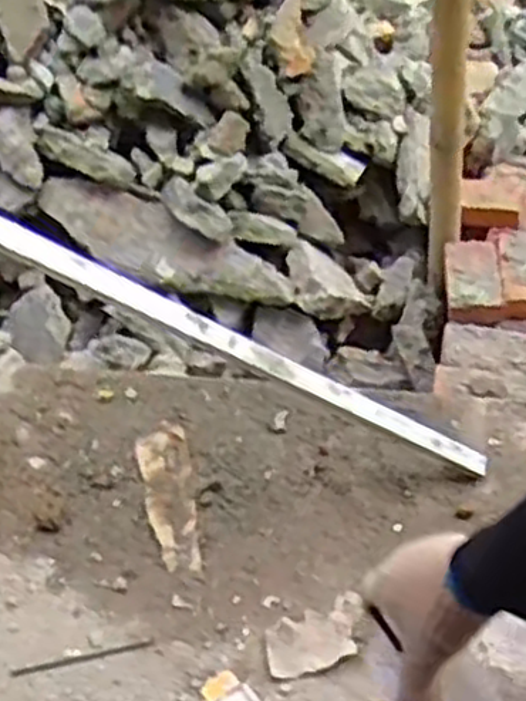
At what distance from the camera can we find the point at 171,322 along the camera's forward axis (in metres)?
1.423

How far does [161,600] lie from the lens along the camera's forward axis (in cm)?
152.5

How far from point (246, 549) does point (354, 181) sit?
0.929m

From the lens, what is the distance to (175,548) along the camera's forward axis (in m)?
1.584

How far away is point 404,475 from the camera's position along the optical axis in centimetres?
163.8

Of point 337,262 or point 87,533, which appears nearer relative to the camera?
point 87,533

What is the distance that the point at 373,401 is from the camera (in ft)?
5.022

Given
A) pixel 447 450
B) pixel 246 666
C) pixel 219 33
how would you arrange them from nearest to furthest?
1. pixel 246 666
2. pixel 447 450
3. pixel 219 33

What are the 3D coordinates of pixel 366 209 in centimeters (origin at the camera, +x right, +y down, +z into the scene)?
(23.4, -31.5, 218.5)

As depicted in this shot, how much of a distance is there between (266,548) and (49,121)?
3.176 ft

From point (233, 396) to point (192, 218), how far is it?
385mm

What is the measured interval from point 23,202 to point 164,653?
984 millimetres

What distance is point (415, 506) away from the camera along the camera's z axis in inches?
62.71

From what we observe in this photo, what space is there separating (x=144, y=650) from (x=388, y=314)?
3.149ft

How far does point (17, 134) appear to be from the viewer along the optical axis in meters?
1.965

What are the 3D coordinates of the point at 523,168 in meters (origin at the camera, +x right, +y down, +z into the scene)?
(0.654, -0.454, 2.411)

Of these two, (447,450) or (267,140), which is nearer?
(447,450)

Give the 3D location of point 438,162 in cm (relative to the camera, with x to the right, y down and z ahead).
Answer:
(37.0, -39.2, 203.2)

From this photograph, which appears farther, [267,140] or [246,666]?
[267,140]

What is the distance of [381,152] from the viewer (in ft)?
7.085

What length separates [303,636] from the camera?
1468 millimetres

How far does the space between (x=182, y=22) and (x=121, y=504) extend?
99.6cm

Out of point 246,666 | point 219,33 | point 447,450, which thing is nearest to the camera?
point 246,666
